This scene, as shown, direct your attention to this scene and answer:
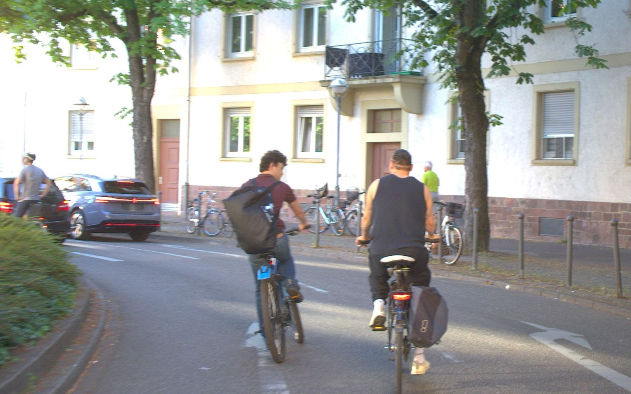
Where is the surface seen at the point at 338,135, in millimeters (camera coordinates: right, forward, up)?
(688, 31612, 1615)

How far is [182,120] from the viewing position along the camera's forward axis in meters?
37.9

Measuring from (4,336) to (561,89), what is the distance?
62.7ft

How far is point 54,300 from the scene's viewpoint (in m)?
9.92

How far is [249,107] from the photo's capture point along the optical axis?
34404 mm

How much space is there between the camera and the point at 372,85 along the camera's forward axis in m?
30.3

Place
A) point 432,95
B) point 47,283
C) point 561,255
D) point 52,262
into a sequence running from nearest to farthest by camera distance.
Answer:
point 47,283 → point 52,262 → point 561,255 → point 432,95

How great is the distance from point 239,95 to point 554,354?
2528cm

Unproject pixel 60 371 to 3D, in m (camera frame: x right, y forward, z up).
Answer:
(-1.87, 8.34, -1.32)

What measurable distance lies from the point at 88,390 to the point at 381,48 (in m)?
23.2

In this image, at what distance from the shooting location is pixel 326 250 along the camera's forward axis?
23.0 metres

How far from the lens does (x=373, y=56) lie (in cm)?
2939

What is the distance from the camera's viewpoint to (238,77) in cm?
3444

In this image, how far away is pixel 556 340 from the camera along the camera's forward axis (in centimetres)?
1103

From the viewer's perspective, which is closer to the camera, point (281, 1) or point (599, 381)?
point (599, 381)

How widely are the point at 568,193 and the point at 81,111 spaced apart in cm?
1962

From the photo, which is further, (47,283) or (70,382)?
(47,283)

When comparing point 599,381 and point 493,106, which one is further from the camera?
point 493,106

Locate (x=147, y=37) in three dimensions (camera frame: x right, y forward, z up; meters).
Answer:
(-4.63, 31.50, 4.32)

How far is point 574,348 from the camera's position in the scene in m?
10.5

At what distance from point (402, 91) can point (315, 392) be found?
22.2 m

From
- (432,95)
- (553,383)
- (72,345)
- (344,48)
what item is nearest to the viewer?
(553,383)

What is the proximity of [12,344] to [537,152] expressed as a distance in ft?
62.6
